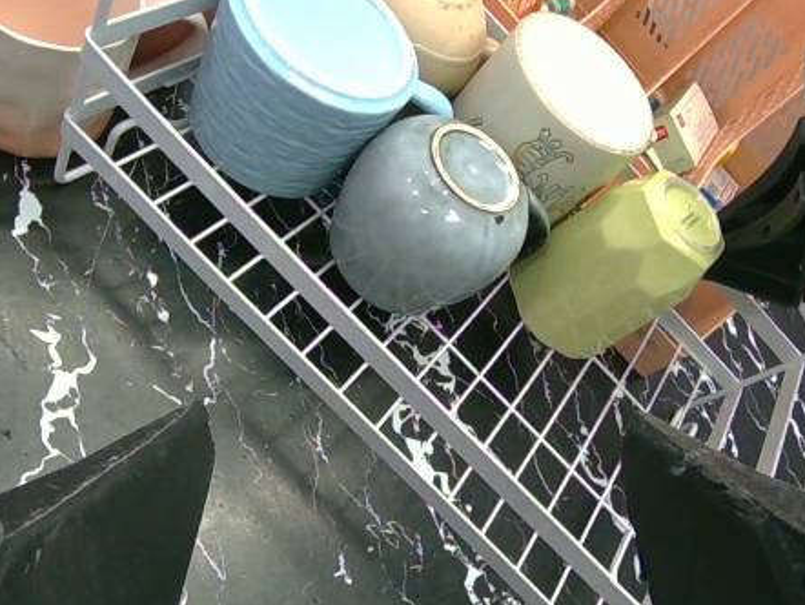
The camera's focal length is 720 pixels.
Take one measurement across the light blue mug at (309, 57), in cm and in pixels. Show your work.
Real size ≈ 11.9 cm
Edge pixels: (192, 125), (391, 11)
Apparent size = sqrt((391 - 192)^2 + (125 - 11)^2) = 229 px
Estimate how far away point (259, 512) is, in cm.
36.0
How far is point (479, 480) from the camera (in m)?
0.439
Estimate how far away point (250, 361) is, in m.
0.392
